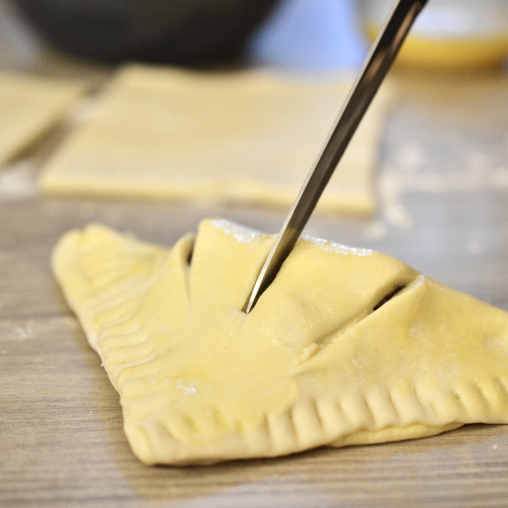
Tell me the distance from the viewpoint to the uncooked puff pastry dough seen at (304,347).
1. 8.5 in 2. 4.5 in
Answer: 1.
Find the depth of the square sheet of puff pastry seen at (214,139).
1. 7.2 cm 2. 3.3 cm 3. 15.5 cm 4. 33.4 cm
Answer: 4.
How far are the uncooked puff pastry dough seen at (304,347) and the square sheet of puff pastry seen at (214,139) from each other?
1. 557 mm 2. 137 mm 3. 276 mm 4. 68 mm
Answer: 2.
